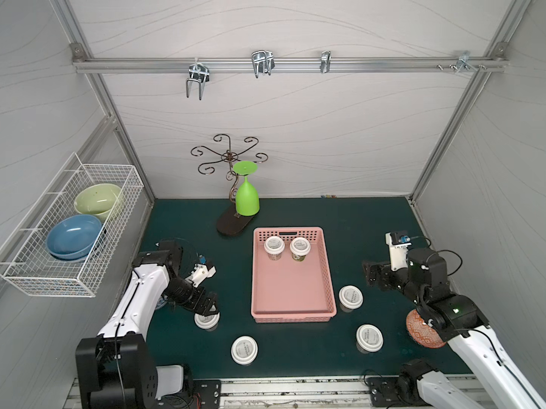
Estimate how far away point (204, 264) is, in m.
0.779
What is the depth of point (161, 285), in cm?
57.0
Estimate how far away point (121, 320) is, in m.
0.453
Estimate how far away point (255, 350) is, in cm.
75.5
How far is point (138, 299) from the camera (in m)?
0.496
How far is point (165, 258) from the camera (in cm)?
59.4
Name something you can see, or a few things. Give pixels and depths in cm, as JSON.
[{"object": "yogurt cup", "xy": [274, 245], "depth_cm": 99.2}, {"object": "yogurt cup", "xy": [300, 246], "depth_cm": 99.7}, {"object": "green upturned goblet", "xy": [245, 205], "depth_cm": 93.1}, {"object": "dark metal cup tree stand", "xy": [231, 223], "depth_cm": 112.5}, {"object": "yogurt cup", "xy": [244, 350], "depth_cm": 76.5}]
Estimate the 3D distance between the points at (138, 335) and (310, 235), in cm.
72.1
